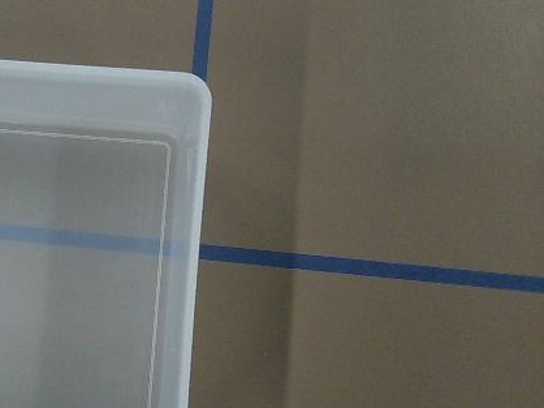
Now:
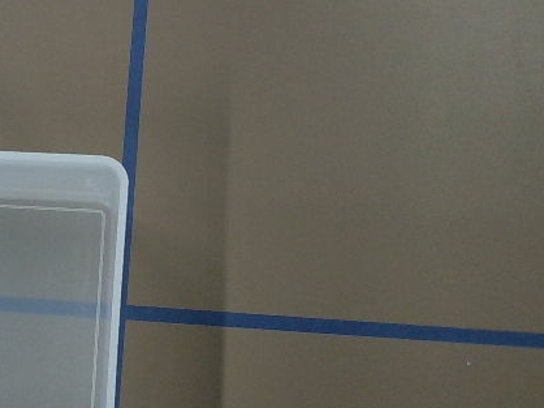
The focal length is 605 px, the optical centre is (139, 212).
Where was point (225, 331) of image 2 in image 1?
[295, 273]
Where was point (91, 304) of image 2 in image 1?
[154, 240]
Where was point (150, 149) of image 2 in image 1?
[220, 79]
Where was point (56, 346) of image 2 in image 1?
[117, 283]
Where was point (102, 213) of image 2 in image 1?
[167, 145]
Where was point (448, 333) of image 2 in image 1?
[533, 282]
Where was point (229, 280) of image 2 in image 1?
[301, 220]
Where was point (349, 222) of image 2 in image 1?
[431, 162]
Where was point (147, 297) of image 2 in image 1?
[211, 236]
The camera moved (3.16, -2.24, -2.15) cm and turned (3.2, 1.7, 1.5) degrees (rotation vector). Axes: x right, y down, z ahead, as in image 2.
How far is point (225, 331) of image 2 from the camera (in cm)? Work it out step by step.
Match in image 1: (295, 273)
Lens distortion: small
Corrected for the turn = (295, 273) rotated by (-3.2, -1.7, -1.5) degrees = (279, 303)
Shift in x = 279 − 225 = 54 px
Pixels from centre = 279 − 139 = 140 px
Depth = (focal length × move right − pixels from centre × move ahead) ÷ shift = (605 × 3.16 − 140 × (-2.15)) ÷ 54 = (1911.8 − (-301)) ÷ 54 = 2212.8 ÷ 54 = 41.0 cm
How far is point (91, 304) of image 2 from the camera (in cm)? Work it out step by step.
Match in image 1: (154, 240)
Lens distortion: small
Corrected for the turn = (154, 240) rotated by (-3.2, -1.7, -1.5) degrees = (137, 274)
Shift in x = 137 − 91 = 46 px
Pixels from centre = 137 − 139 = -2 px
Depth = (focal length × move right − pixels from centre × move ahead) ÷ shift = (605 × 3.16 − (-2) × (-2.15)) ÷ 46 = (1911.8 − 4.3) ÷ 46 = 1907.5 ÷ 46 = 41.5 cm
